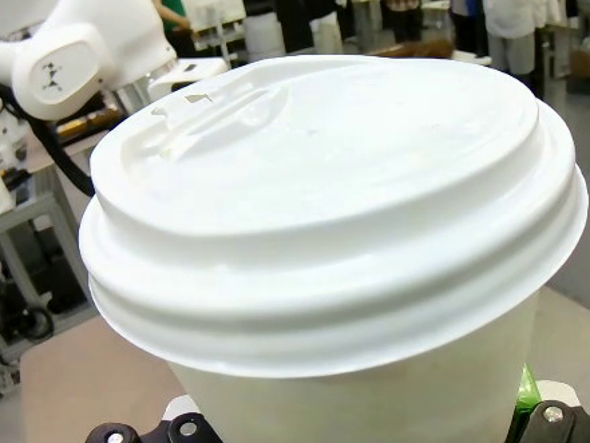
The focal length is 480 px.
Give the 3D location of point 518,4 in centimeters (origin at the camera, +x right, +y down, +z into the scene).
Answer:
(136.2, -136.3, 260.0)

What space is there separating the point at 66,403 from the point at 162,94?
0.508 meters

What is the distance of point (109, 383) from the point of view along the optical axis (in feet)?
2.294

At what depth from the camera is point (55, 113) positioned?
44.8 cm

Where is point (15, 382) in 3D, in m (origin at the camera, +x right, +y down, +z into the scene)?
(-1.407, 0.783, 2.056)

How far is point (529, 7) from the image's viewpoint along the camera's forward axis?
2613mm

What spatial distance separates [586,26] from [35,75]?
449.2 centimetres

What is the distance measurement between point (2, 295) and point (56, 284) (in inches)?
11.97

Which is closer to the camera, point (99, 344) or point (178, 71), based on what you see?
point (178, 71)

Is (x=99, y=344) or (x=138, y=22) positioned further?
(x=99, y=344)

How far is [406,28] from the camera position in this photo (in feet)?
13.679

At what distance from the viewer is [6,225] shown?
5.922 ft

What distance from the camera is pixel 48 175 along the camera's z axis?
6.795 feet

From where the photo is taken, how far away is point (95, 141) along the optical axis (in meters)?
1.857

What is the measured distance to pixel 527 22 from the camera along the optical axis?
2.672 m

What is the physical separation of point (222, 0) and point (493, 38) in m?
2.933

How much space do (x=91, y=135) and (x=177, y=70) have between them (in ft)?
5.202

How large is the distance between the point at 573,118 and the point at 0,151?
391.9cm

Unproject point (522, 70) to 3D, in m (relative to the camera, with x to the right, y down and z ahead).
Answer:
(1.462, -0.995, 2.824)

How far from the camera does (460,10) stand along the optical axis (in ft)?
9.932
